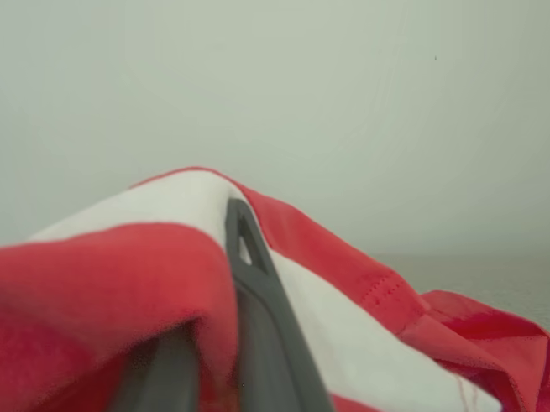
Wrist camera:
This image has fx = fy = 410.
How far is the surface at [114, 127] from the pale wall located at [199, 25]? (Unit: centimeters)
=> 20.1 cm.
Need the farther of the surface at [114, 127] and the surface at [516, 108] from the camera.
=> The surface at [516, 108].
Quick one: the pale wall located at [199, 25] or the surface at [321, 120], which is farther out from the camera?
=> The surface at [321, 120].
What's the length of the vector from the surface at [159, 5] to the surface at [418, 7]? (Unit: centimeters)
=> 37.1 cm.
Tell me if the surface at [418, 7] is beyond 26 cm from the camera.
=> Yes.
